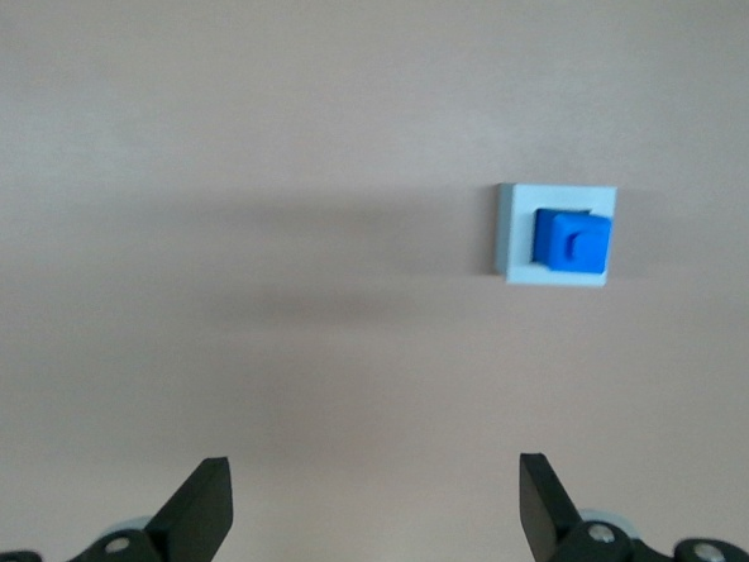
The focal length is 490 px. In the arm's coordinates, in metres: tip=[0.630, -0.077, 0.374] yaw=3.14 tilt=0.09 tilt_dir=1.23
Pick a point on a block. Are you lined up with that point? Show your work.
Block: pixel (569, 217)
Spot straight below the gripper: (413, 258)
Gap right in the picture: about 0.130 m
Gap up in the picture: about 0.051 m
Picture right, in the arm's axes = (cos(yaw), sin(yaw)) = (cos(3.14), sin(3.14)) = (-1.000, 0.002)
Picture up, in the arm's axes = (-sin(yaw), cos(yaw)) = (-0.002, -1.000)
Move = gap right * picture right + gap up * picture up = 0.130 * (-1.000, 0.002) + 0.051 * (-0.002, -1.000) = (-0.130, -0.051) m
Goal = tip + move = (0.630, -0.077) + (-0.130, -0.051) = (0.500, -0.128) m
Distance to move = sqrt((-0.130)^2 + (-0.051)^2) = 0.140 m
Lined up (within 0.02 m)? 0.140 >= 0.02, so no
